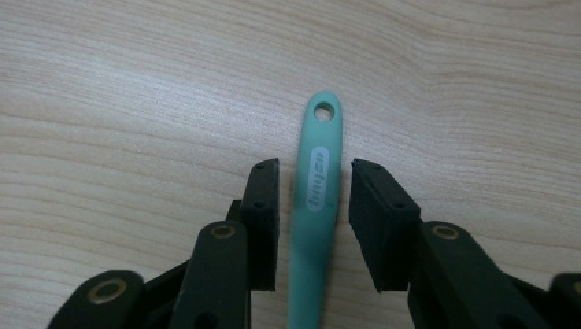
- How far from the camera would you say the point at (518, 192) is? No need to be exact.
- approx. 0.12 metres
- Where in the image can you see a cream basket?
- not in view
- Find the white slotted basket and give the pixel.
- not in frame
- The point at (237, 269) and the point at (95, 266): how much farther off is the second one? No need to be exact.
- approx. 0.07 metres
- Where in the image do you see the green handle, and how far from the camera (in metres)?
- (315, 199), 0.12 metres
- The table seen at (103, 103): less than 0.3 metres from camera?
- yep
